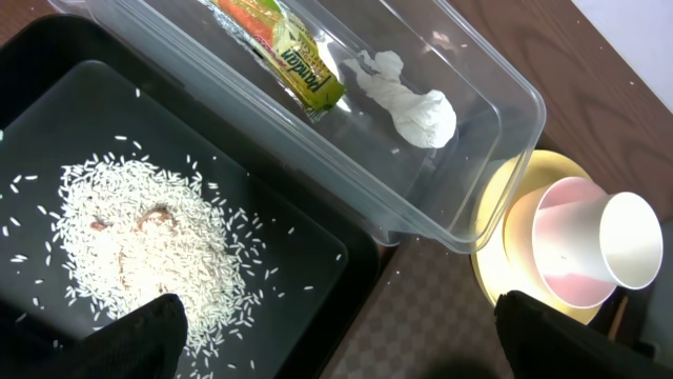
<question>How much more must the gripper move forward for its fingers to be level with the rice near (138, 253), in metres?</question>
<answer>0.120 metres.</answer>
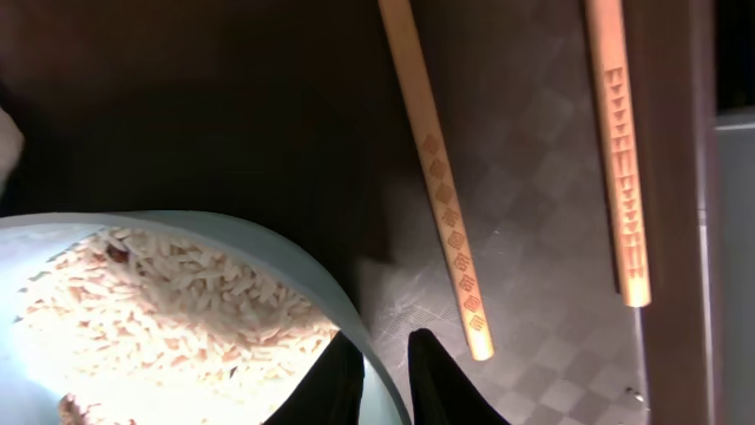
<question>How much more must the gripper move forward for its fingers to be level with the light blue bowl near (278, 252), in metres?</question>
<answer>0.016 metres.</answer>
